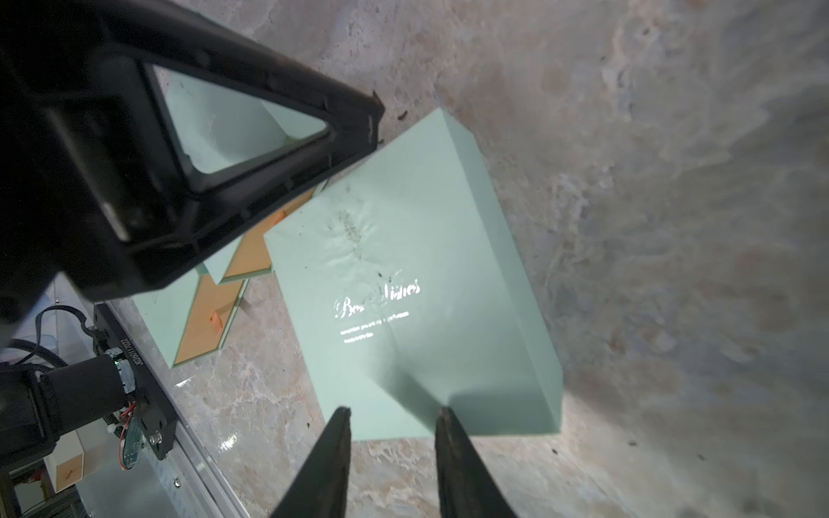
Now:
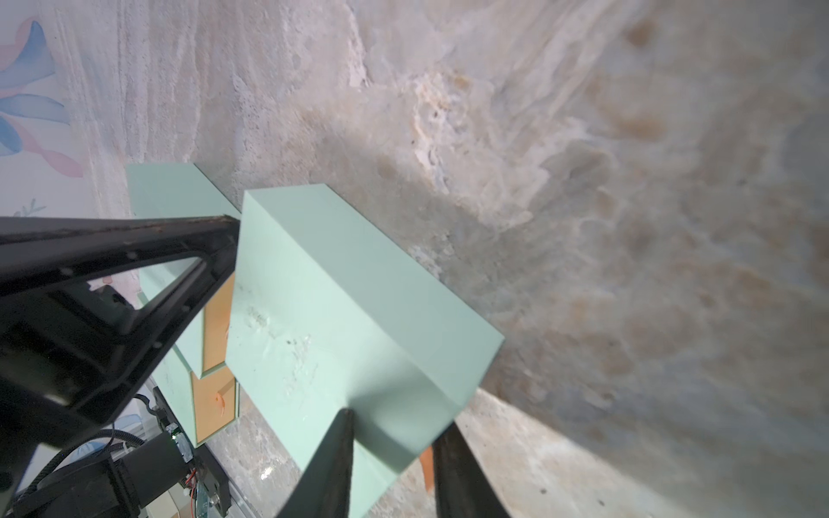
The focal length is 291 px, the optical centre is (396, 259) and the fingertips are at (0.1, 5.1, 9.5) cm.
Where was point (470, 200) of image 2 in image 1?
[656, 132]
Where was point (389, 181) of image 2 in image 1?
[553, 98]
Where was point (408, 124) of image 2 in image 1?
[603, 38]
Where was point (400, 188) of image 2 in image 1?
[566, 107]
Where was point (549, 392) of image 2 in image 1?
[680, 343]
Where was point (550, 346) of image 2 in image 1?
[700, 296]
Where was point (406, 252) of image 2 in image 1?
[546, 179]
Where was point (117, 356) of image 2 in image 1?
[192, 211]
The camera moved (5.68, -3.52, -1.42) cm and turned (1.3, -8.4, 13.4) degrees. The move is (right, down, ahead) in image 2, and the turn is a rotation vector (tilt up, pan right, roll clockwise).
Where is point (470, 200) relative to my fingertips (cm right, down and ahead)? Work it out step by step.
Same point in image 1: (656, 132)
Lens distortion: small
With the camera's turn undone = (656, 132) rotated by (-1.3, 8.4, -13.4) degrees = (696, 52)
Disparity in x = 696 - 470 = 226 px
Pixels from centre = 696 - 396 = 300 px
Depth = (focal length × move right - pixels from centre × move ahead) / disparity = (291 × 5.68 - 300 × (-1.42)) / 226 = (1652.88 - (-426)) / 226 = 2078.88 / 226 = 9.2 cm
Right of the camera ≈ 2.3 cm
Down from the camera ≈ -1.7 cm
Offset = (right, down, depth) - fingertips = (2.3, -1.7, 9.2) - (0.1, 5.1, 9.5) = (2.2, -6.8, -0.3) cm
If I closed now, would that point be between the fingertips? no
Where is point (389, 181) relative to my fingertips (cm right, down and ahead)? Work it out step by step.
Same point in image 1: (553, 98)
Lens distortion: small
With the camera's turn undone = (553, 98) rotated by (-1.3, 8.4, -13.4) degrees = (564, 54)
Disparity in x = 564 - 389 = 175 px
Pixels from centre = 564 - 396 = 168 px
Depth = (focal length × move right - pixels from centre × move ahead) / disparity = (291 × 5.68 - 168 × (-1.42)) / 175 = (1652.88 - (-238.56)) / 175 = 1891.44 / 175 = 10.8 cm
Right of the camera ≈ -0.3 cm
Down from the camera ≈ -2.7 cm
Offset = (right, down, depth) - fingertips = (-0.3, -2.7, 10.8) - (0.1, 5.1, 9.5) = (-0.4, -7.8, 1.3) cm
If I closed now, would that point be between the fingertips? no
